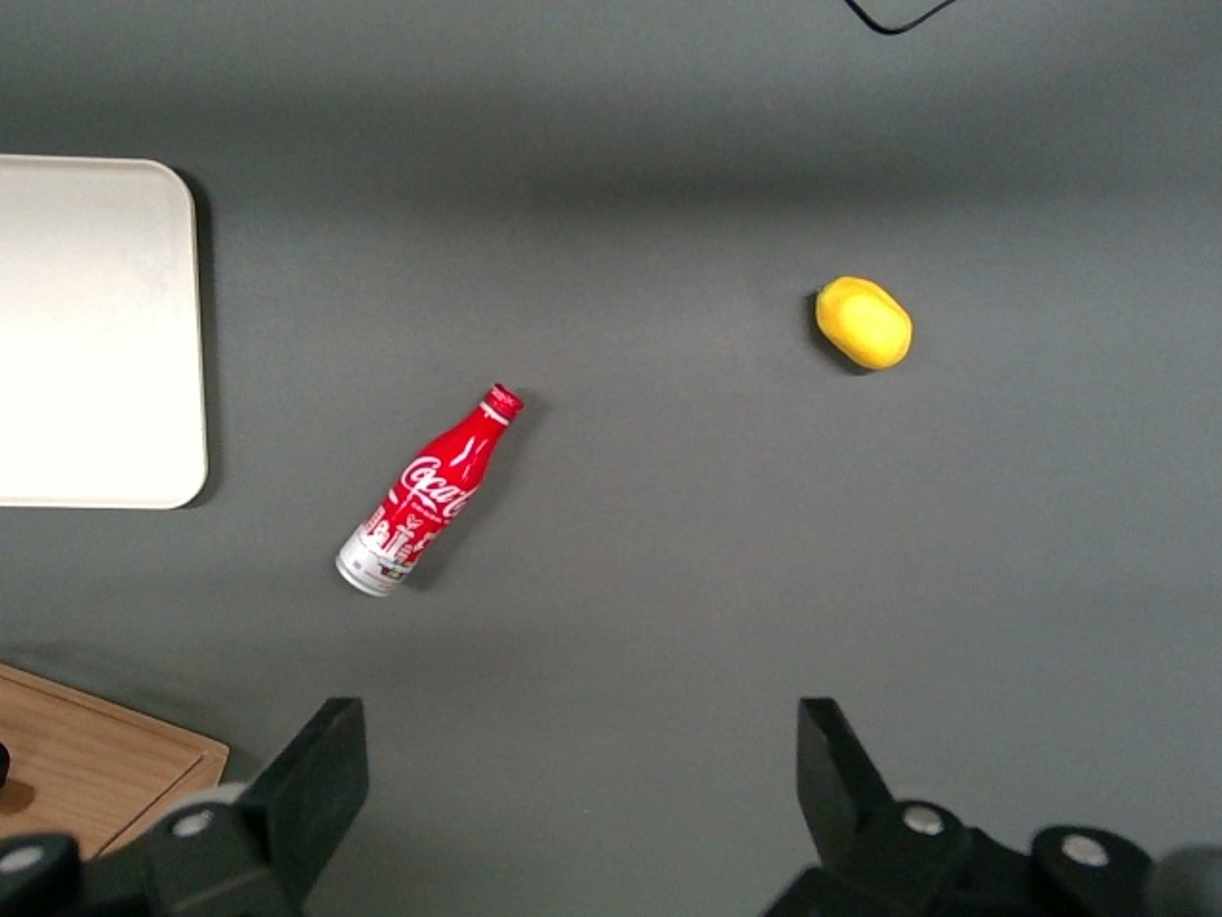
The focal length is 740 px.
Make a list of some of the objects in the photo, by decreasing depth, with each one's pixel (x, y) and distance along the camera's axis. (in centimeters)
- white tray: [102, 398], 57.5 cm
- yellow lemon: [862, 318], 54.8 cm
- red coca-cola bottle: [445, 474], 54.6 cm

